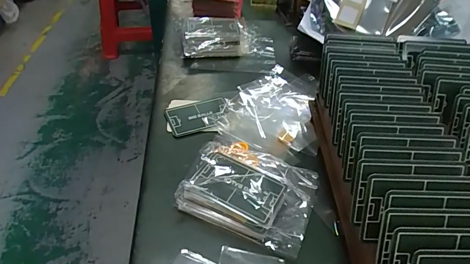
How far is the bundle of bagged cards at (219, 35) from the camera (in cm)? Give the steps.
Endpoints: (182, 38), (247, 38)
Real span ≈ 10.6 cm
Apparent span = 247 - 182 = 65 px
Focal length ≈ 330 px
Distance = focal length × real span / apparent span = 330 × 10.6 / 65 = 53.8 cm
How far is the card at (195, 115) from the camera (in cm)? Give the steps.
Endpoints: (164, 114), (227, 103)
Real span ≈ 8.2 cm
Apparent span = √((227 - 164)² + (114 - 103)²) = 64 px
Distance = focal length × real span / apparent span = 330 × 8.2 / 64 = 42.3 cm
